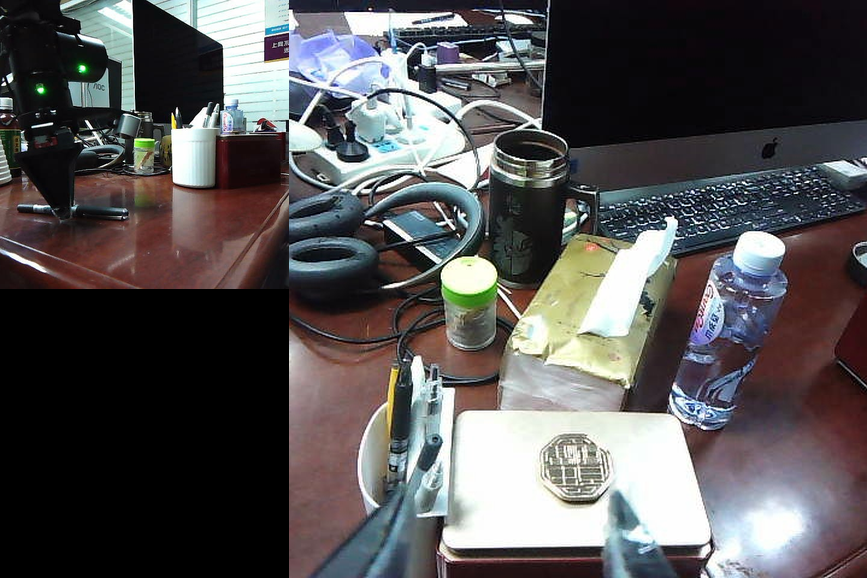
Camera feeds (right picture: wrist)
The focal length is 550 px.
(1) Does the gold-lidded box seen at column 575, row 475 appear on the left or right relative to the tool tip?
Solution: Right.
